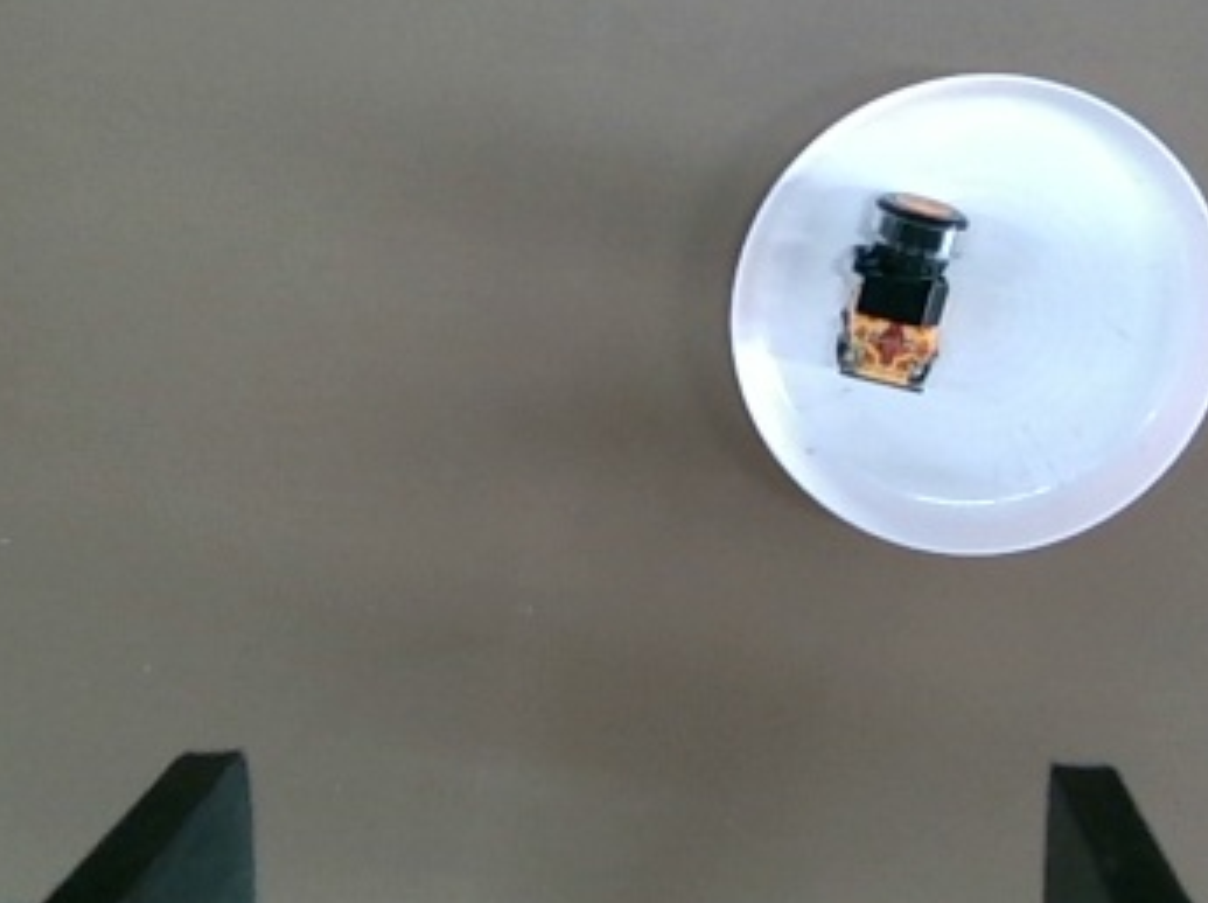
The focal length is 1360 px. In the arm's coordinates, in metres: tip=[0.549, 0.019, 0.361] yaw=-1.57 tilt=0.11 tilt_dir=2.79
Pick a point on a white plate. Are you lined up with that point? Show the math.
White plate: pixel (1087, 313)
Going straight down, the gripper lands at: (747, 259)
Offset right in the picture ≈ 0.129 m
Offset up in the picture ≈ -0.023 m
Picture right, in the arm's axes = (cos(yaw), sin(yaw)) = (cos(-1.57), sin(-1.57)) = (0.001, -1.000)
Picture up, in the arm's axes = (-sin(yaw), cos(yaw)) = (1.000, 0.001)
Move = offset right × picture right + offset up × picture up = 0.129 × (0.001, -1.000) + (-0.023) × (1.000, 0.001) = (-0.023, -0.129) m
Target = tip + move = (0.549, 0.019) + (-0.023, -0.129) = (0.526, -0.110) m
Length of the move = √((-0.023)² + (-0.129)²) = 0.131 m
Lined up (within 0.02 m)? 0.131 ≥ 0.02, so no
